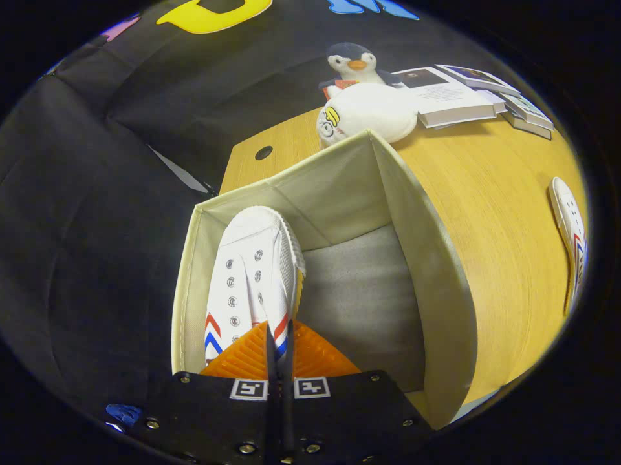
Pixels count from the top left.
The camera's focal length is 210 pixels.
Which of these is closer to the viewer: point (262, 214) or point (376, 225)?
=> Point (262, 214)
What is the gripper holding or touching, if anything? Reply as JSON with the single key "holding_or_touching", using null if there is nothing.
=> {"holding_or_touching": "white shoe"}
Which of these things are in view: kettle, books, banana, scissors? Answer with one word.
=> Books
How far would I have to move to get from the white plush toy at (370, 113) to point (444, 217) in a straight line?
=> 21.4cm
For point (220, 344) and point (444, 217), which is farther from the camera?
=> Point (444, 217)
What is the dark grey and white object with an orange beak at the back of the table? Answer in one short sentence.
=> It is a toy penguin.
